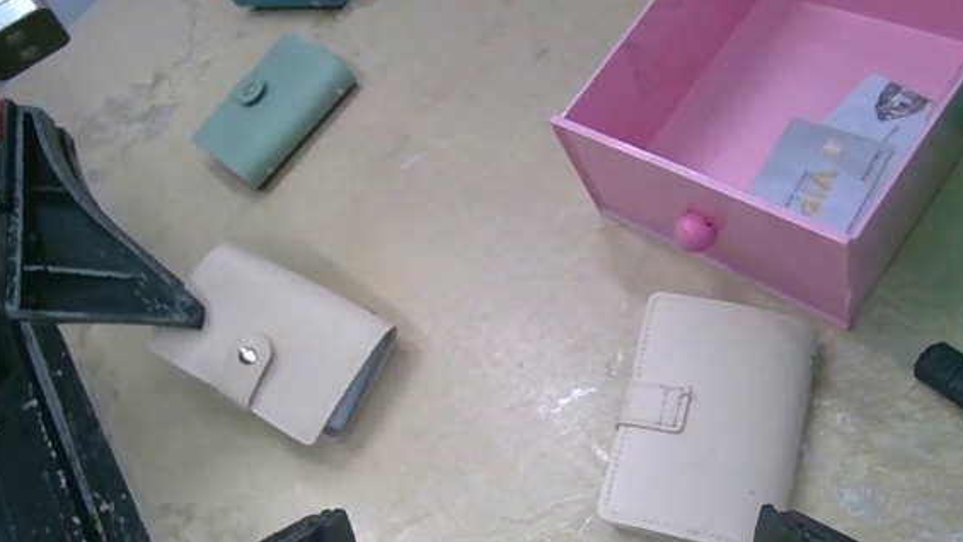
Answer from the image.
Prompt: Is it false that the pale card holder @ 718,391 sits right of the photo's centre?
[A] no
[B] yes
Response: A

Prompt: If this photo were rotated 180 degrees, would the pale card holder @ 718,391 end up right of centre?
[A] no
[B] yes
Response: A

